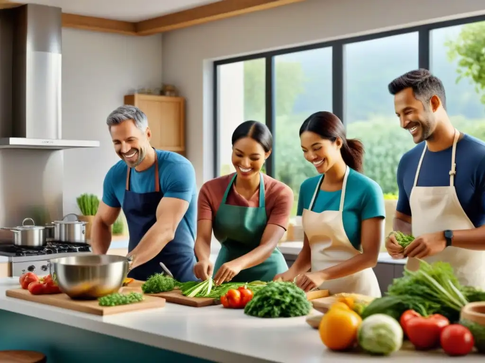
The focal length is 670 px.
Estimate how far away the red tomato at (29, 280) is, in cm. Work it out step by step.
Opposite edges: (21, 287), (37, 275)
Actual size: about 8.6 cm
Size in pixels = sqrt((37 - 21)^2 + (287 - 275)^2) = 20 px
Distance from the camera = focal length * actual size / size in pixels = 670 * 8.6 / 20 = 288.1 cm
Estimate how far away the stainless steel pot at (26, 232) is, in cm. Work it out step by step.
Opposite edges: (0, 229), (45, 229)
Actual size: about 35.0 cm
Size in pixels = 45 - 0 = 45 px
Distance from the camera = focal length * actual size / size in pixels = 670 * 35.0 / 45 = 521.1 cm
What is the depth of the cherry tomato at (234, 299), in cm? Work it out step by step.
Opposite edges: (233, 288), (233, 308)
Actual size: about 7.2 cm
Size in pixels = 308 - 288 = 20 px
Distance from the camera = focal length * actual size / size in pixels = 670 * 7.2 / 20 = 241.2 cm
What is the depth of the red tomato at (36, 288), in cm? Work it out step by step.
Opposite edges: (27, 287), (43, 287)
Actual size: about 6.4 cm
Size in pixels = 43 - 27 = 16 px
Distance from the camera = focal length * actual size / size in pixels = 670 * 6.4 / 16 = 268.0 cm
